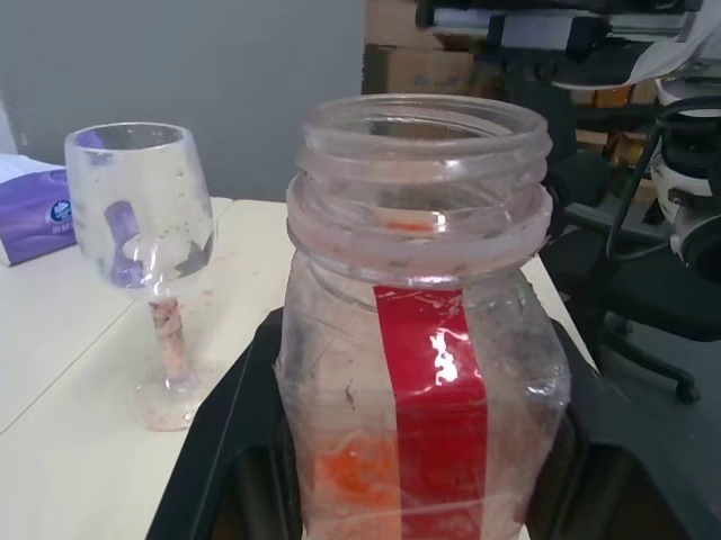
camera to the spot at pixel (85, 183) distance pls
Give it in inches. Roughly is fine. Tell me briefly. The range from the camera to the spot at pixel (85, 183) is 8 inches.
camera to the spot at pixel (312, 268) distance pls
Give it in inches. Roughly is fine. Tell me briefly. The range from the camera to the spot at pixel (312, 268) is 3 inches.
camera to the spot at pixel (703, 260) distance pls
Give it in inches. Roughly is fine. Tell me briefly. The range from the camera to the spot at pixel (703, 260) is 12 inches.
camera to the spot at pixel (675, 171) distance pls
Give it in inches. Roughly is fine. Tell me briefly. The range from the camera to the spot at pixel (675, 171) is 11 inches.
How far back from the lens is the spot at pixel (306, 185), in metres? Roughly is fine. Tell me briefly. The distance from the camera to the spot at pixel (306, 185) is 0.06 metres.
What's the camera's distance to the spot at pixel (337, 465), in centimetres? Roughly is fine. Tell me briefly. Relative to the camera, the spot at pixel (337, 465) sits at a depth of 6 centimetres.
